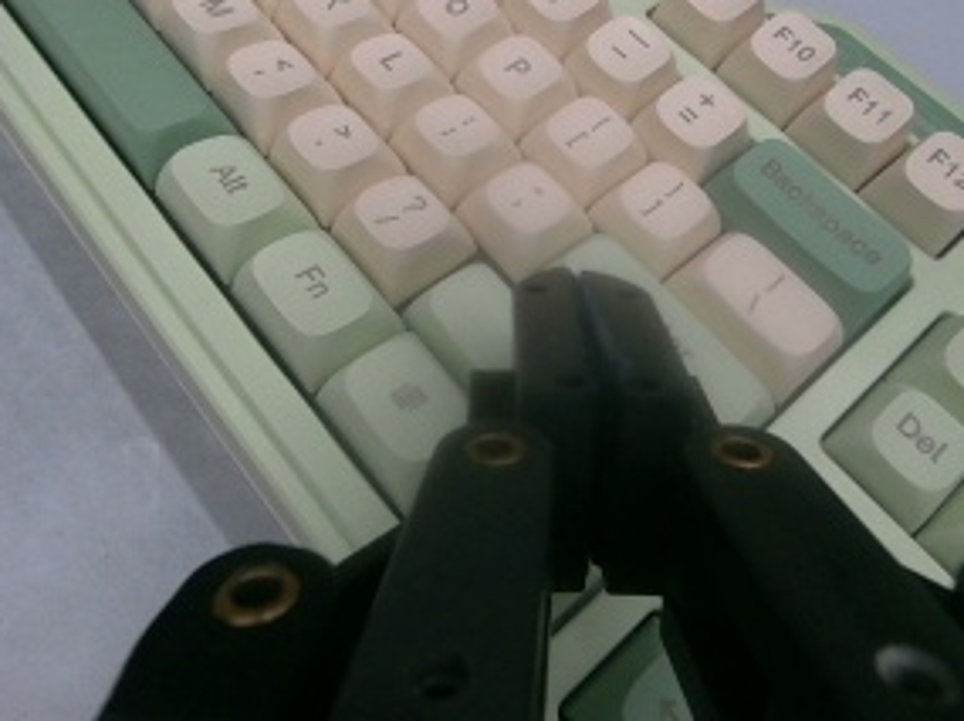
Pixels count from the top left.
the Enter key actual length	35 mm
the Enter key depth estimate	127 mm
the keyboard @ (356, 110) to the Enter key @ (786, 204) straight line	78 mm
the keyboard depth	134 mm
